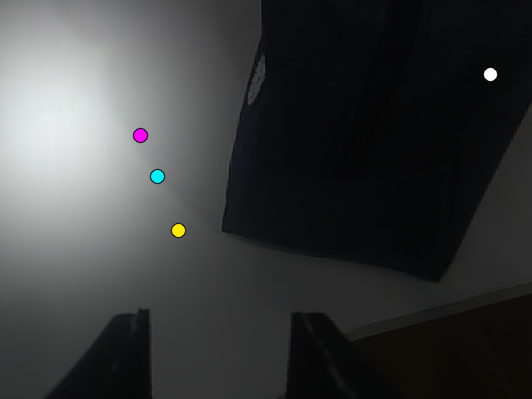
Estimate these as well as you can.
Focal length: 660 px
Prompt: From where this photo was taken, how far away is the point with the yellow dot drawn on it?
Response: About 389 millimetres

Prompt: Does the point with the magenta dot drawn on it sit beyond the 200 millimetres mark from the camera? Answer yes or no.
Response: Yes

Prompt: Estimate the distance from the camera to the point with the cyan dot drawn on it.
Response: About 409 millimetres

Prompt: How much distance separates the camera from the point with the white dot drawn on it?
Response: About 262 millimetres

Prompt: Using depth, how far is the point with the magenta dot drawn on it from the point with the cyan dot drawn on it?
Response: About 37 millimetres

